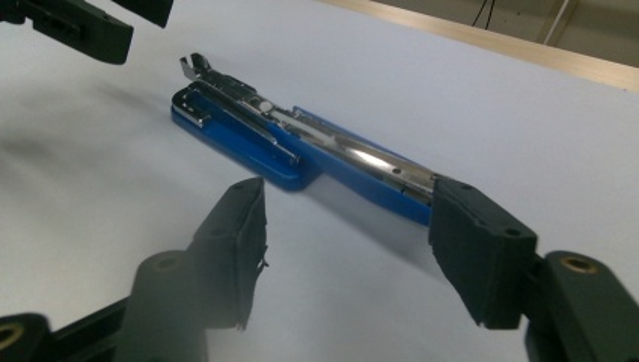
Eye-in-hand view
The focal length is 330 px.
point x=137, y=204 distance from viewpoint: 19 cm
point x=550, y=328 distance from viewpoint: 6 cm
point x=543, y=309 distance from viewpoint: 6 cm
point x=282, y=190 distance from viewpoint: 20 cm
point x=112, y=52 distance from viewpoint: 17 cm
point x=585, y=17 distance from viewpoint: 111 cm
